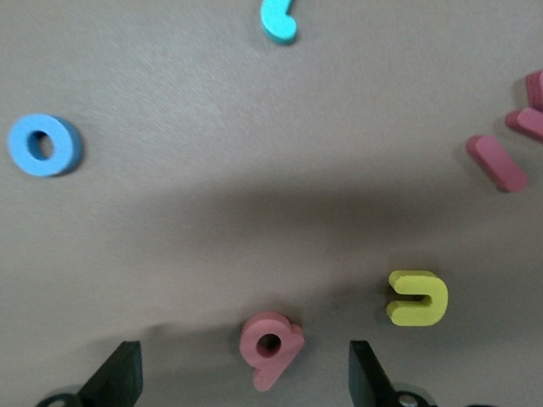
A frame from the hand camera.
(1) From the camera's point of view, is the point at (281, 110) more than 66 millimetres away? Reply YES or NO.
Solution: YES
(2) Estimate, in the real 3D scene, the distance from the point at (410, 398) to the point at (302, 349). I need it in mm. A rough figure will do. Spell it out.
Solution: seventy-three millimetres
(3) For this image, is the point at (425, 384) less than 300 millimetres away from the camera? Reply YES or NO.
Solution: YES
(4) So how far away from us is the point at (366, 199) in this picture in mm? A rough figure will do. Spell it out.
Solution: one hundred sixty-one millimetres
